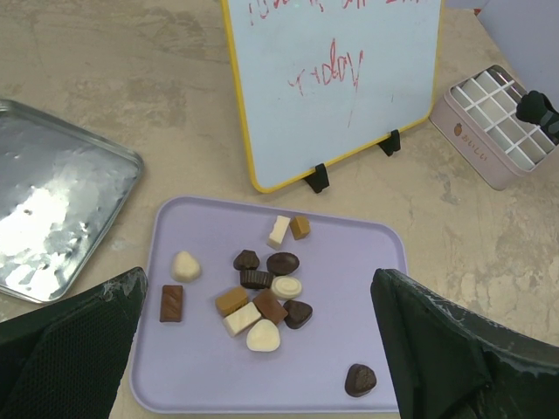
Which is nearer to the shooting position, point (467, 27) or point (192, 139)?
point (192, 139)

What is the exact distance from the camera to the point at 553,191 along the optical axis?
0.64 meters

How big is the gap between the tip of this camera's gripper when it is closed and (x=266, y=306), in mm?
249

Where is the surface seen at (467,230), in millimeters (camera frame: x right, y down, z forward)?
(277, 30, 543)

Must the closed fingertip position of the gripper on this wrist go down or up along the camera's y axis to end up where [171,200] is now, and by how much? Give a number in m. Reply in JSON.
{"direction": "up", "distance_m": 0.037}

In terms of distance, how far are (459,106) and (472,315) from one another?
56.9cm

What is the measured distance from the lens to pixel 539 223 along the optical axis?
595mm

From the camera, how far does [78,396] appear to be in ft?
0.33

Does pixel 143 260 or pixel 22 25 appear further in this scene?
pixel 22 25

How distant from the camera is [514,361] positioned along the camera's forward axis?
2.57 inches

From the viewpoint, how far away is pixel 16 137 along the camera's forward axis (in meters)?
0.41

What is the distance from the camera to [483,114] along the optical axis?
598 millimetres

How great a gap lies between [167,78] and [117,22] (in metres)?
0.12

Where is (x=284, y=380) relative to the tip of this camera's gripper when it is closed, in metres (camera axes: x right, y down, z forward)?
(0.010, 0.145, 0.227)

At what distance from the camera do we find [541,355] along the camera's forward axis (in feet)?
0.22

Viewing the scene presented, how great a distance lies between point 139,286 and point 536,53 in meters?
0.96

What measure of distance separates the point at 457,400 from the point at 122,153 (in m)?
0.43

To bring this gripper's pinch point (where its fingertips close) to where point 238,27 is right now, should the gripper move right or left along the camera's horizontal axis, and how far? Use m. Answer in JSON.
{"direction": "left", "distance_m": 0.033}

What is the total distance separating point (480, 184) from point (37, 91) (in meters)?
0.64

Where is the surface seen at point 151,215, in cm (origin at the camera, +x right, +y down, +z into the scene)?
(-14.1, 0.6, 41.8)

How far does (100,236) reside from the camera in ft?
1.27

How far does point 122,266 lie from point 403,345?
1.086ft

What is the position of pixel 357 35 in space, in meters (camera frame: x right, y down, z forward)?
(0.093, -0.206, 0.441)

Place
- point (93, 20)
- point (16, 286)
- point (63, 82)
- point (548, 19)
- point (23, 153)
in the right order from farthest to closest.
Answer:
point (548, 19) > point (93, 20) > point (63, 82) > point (23, 153) > point (16, 286)

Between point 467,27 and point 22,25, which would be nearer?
point 22,25

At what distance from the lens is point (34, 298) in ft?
1.13

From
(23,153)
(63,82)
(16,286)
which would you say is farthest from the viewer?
(63,82)
